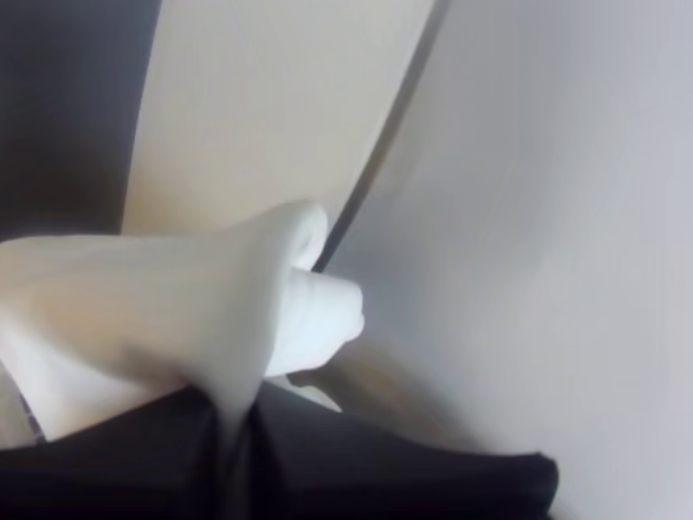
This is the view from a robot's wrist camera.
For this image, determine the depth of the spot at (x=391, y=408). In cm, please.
Maybe 69.5cm.

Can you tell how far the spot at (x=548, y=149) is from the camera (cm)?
The spot at (x=548, y=149) sits about 45.8cm away.

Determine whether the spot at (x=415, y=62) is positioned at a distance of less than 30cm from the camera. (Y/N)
N

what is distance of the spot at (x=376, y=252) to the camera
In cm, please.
Estimated at 64.0cm.

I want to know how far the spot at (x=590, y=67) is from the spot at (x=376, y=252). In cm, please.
Straight line: 38.0cm.

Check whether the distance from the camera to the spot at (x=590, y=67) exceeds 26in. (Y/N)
N

